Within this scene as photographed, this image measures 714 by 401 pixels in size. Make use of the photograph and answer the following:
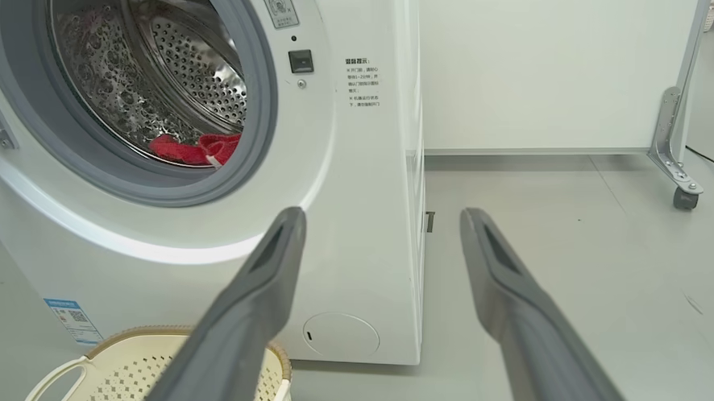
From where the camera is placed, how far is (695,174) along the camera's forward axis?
0.938m

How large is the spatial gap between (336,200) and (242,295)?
1.112ft

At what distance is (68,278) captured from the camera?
1.806 feet

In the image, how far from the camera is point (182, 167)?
53.0 cm

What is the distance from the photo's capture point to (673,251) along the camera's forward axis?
28.80 inches

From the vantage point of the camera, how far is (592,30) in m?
0.785

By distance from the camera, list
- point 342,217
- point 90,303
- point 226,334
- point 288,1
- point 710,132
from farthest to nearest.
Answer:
point 710,132 > point 90,303 > point 342,217 > point 288,1 > point 226,334

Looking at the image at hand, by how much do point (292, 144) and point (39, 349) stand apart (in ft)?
2.105

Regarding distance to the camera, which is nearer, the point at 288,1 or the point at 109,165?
the point at 288,1

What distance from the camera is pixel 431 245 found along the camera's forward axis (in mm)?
811

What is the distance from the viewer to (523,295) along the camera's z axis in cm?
7.6

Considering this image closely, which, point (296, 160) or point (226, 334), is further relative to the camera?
point (296, 160)

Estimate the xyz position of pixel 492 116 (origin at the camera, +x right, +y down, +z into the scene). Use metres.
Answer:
(0.326, -0.203, 0.937)

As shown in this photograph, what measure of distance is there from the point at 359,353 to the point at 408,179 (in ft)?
0.917

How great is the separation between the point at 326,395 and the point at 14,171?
1.601 ft

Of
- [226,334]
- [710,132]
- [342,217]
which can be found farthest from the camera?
[710,132]

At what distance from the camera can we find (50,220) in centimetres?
49.0

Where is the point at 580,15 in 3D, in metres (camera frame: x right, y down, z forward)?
(0.455, -0.377, 0.772)

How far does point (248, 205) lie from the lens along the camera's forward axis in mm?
460

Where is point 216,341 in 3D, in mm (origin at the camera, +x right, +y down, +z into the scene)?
(-23, 23, 66)

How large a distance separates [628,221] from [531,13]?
0.483m

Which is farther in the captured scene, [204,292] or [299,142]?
[204,292]

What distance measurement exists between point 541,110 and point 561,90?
6.1 centimetres
